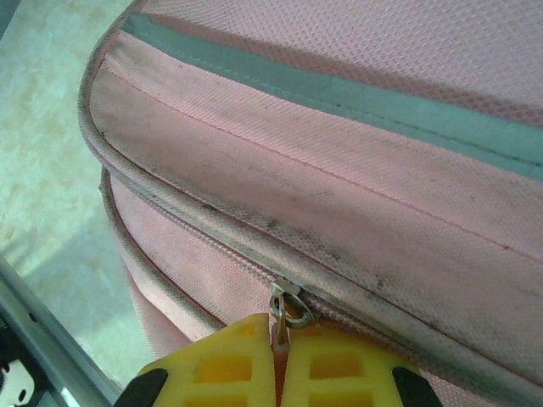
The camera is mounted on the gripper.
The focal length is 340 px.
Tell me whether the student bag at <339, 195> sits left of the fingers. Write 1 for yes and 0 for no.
0
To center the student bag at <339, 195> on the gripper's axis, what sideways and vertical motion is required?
right by 0.7 in and up by 1.4 in
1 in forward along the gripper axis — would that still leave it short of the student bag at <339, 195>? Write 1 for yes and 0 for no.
0
